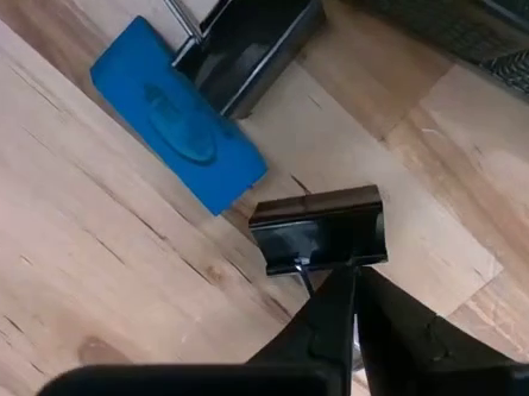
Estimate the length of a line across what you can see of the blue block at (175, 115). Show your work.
Physical size ≈ 4.7 cm
Opposite edges: (112, 44), (242, 190)
Size in the image = √((242 − 112)² + (190 − 44)²) = 195 px
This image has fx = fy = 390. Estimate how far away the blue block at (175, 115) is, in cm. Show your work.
Distance from the camera = focal length × physical size ÷ size in the image = 390 × 4.7 ÷ 195 = 9.4 cm
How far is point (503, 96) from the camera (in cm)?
9.4
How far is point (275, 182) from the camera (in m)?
0.10
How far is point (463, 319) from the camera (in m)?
0.11
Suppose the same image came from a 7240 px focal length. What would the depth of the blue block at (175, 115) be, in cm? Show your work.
Distance from the camera = focal length × physical size ÷ size in the image = 7240 × 4.7 ÷ 195 = 174.5 cm
